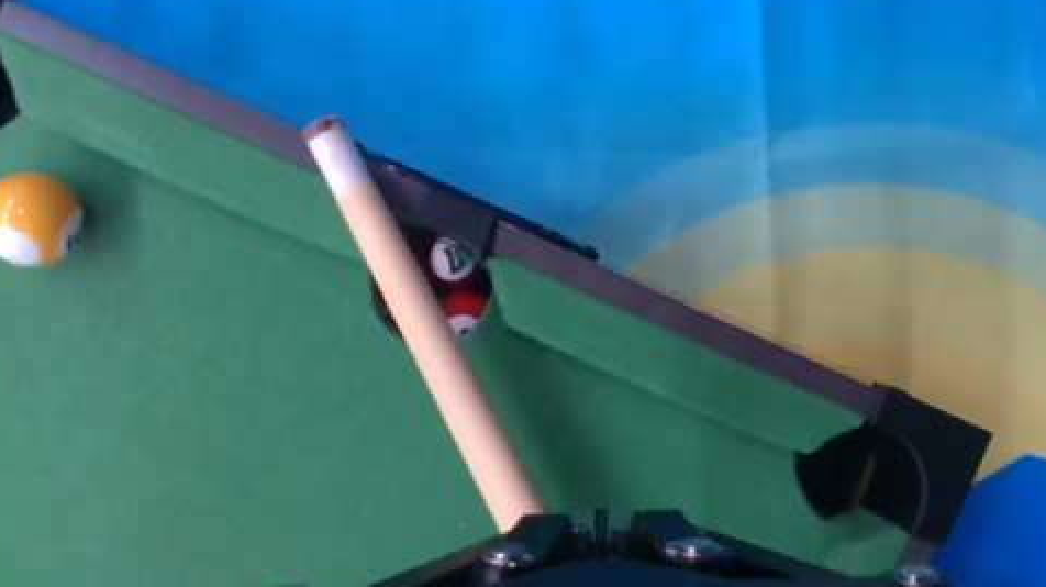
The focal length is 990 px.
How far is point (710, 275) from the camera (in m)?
0.366
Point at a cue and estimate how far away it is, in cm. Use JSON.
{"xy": [473, 425], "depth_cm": 27.9}
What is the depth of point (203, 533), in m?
0.298
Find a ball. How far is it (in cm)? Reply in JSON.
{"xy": [29, 207], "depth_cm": 26.7}
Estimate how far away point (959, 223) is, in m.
0.375
